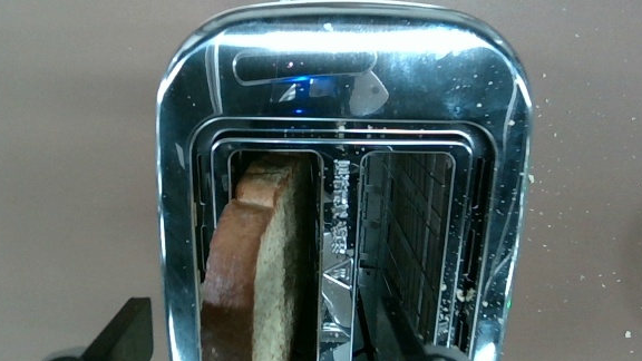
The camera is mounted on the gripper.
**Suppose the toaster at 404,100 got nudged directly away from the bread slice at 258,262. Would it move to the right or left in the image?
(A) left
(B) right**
(B)

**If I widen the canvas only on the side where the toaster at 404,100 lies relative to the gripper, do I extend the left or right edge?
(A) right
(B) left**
(A)

